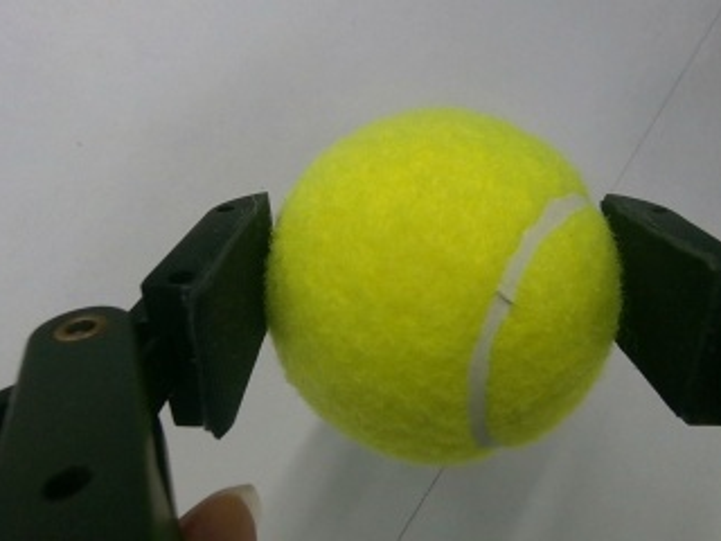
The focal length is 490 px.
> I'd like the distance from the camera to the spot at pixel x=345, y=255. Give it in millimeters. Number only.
82
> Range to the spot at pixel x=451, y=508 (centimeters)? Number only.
15.2
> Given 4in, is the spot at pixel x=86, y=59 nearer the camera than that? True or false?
False.
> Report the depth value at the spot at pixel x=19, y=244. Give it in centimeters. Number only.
19.1
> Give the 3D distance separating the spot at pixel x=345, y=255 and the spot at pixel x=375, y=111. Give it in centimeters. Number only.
14.4
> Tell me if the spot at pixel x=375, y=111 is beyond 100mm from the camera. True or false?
True.
